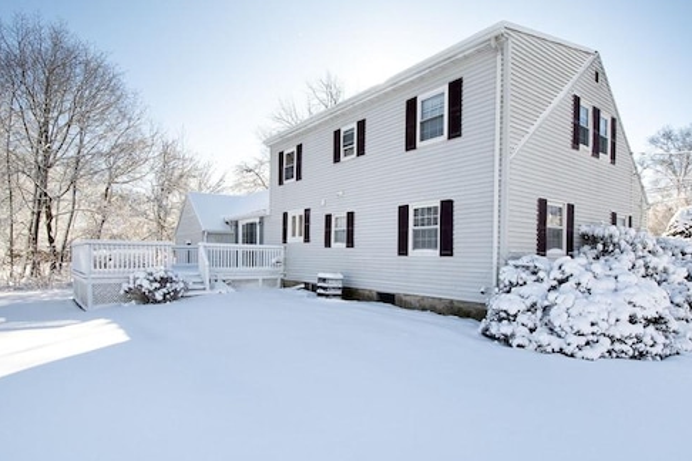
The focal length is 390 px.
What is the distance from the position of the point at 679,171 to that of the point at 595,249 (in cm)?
2448

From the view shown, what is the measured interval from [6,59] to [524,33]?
19707 mm

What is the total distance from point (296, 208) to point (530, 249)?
316 inches

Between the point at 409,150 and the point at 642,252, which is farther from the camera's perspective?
the point at 409,150

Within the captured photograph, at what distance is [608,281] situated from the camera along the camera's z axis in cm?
639

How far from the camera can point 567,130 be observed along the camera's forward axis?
9673mm

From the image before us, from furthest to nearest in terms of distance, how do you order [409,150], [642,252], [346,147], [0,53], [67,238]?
1. [67,238]
2. [0,53]
3. [346,147]
4. [409,150]
5. [642,252]

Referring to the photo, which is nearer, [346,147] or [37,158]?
[346,147]

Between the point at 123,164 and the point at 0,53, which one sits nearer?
the point at 0,53

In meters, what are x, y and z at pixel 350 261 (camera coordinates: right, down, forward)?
(0.14, 0.90, 11.47)

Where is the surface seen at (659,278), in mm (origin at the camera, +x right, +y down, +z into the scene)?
(5768, 880, 7277)

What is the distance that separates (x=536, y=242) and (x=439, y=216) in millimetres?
2121

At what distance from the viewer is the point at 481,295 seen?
26.5 ft

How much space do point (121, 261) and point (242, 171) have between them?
67.8ft

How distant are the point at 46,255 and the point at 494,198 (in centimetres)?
1873

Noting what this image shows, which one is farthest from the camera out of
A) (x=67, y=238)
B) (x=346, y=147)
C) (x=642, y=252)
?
(x=67, y=238)

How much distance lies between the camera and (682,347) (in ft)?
19.3

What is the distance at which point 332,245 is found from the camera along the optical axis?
1216 centimetres

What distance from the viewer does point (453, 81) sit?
8.92m

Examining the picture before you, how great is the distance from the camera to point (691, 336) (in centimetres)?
607

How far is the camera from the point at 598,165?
10783 mm

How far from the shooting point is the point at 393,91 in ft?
34.0

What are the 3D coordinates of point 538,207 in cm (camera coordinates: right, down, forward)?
(426, -52, 871)
